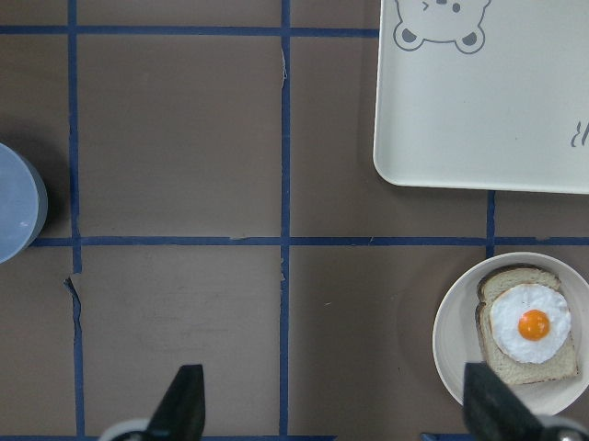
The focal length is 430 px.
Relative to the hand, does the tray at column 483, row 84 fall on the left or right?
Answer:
right
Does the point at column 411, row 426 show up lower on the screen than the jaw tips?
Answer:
yes
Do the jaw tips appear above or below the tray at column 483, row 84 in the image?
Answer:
below
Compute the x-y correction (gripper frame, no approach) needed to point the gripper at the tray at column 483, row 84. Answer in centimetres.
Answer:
right by 19.8 centimetres, then up by 17.6 centimetres
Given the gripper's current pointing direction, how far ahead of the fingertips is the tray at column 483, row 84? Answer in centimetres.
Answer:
35.0 centimetres
